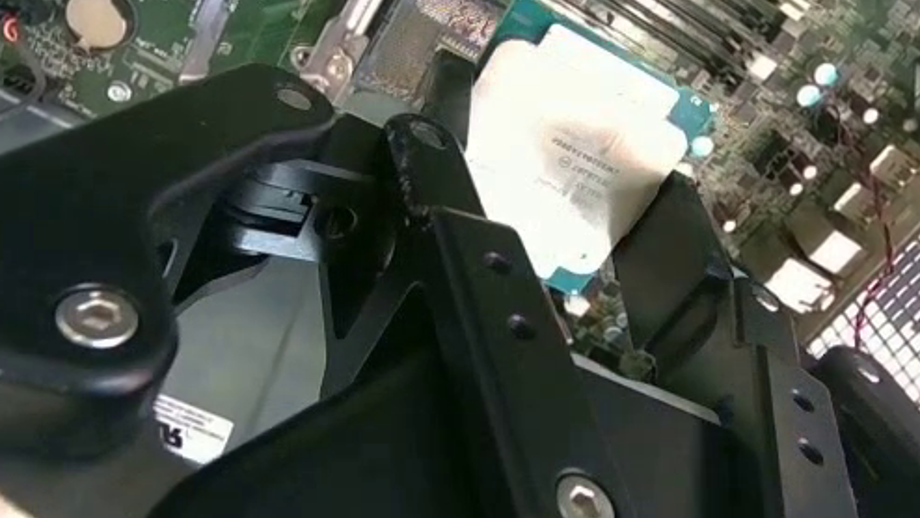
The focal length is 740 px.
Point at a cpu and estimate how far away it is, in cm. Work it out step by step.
Pixel: (567, 172)
Endpoints: (473, 84), (646, 210)
Apparent span = sqrt((646 - 473)^2 + (210 - 84)^2) = 214 px
Physical span: about 4.3 cm
Distance = focal length * physical span / apparent span = 740 * 4.3 / 214 = 14.9 cm
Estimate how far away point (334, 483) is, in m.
0.062
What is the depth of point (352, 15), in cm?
25.0
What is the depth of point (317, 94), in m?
0.109
